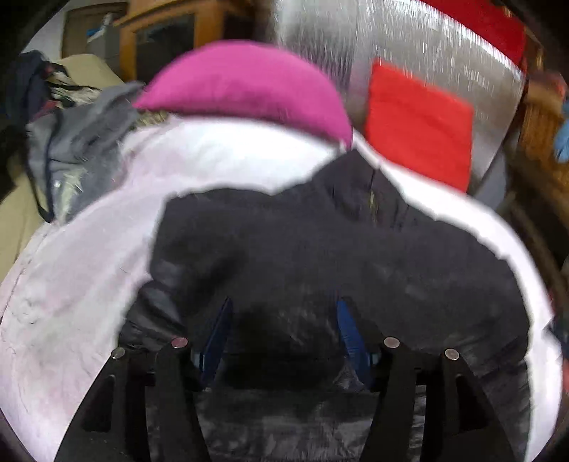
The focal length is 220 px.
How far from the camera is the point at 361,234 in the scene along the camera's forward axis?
25.2 cm

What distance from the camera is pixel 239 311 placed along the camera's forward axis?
16.5 cm

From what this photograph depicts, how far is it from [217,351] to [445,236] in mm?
347

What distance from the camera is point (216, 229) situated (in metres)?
0.22

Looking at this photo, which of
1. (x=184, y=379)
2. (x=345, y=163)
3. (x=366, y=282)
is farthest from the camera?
(x=345, y=163)

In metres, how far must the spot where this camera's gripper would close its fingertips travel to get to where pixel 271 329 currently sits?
0.04

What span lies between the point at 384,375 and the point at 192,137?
0.43m

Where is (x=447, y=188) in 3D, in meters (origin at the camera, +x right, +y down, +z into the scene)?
(0.469, -0.159, 0.480)

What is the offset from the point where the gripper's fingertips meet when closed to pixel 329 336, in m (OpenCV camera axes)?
(0.037, 0.038, 0.028)

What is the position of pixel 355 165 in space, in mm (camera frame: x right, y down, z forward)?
(119, -129, 331)

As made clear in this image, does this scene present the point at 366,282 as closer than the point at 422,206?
Yes

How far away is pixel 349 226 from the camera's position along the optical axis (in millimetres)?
259

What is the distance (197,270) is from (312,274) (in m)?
0.10

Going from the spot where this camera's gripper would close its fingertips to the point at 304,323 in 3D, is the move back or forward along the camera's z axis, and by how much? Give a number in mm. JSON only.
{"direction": "forward", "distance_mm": 34}

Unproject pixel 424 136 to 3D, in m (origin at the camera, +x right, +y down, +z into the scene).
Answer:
(0.414, -0.316, 0.485)

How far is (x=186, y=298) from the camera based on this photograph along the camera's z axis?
157 millimetres

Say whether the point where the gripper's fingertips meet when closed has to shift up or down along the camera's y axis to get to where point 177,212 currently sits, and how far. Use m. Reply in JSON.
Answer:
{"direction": "up", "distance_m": 0.070}

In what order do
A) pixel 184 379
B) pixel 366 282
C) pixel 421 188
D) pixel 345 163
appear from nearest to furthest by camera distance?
pixel 184 379 < pixel 366 282 < pixel 345 163 < pixel 421 188

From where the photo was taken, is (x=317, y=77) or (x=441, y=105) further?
(x=441, y=105)

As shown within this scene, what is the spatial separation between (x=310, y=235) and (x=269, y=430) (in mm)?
194

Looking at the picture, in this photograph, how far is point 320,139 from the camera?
1.141 ft

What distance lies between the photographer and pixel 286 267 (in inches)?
8.05

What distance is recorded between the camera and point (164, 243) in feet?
0.60

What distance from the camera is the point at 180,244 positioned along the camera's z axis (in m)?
0.19

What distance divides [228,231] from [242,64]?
0.32m

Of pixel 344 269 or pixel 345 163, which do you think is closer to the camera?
pixel 344 269
